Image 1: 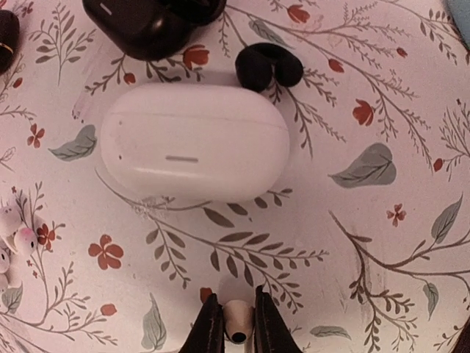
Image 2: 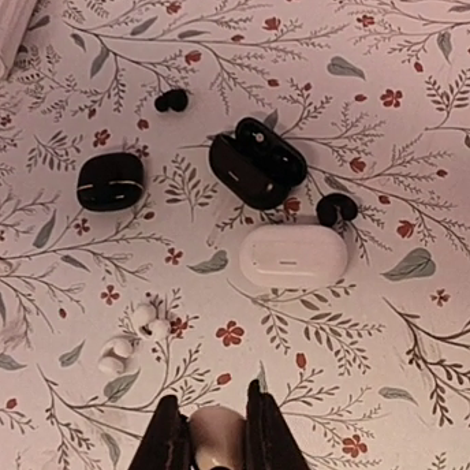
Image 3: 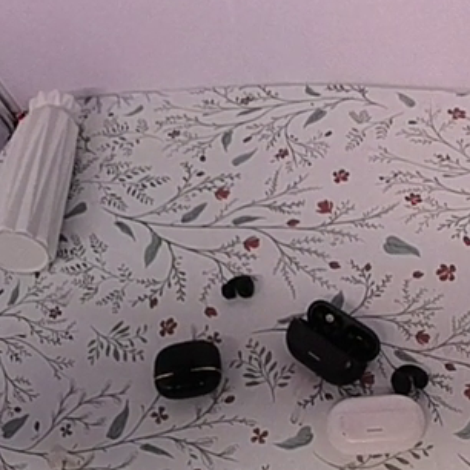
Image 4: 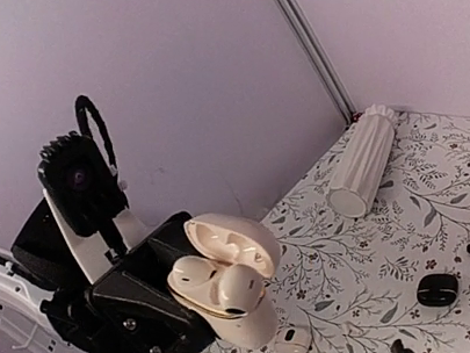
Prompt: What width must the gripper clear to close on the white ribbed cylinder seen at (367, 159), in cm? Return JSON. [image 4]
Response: {"answer_cm": 8}

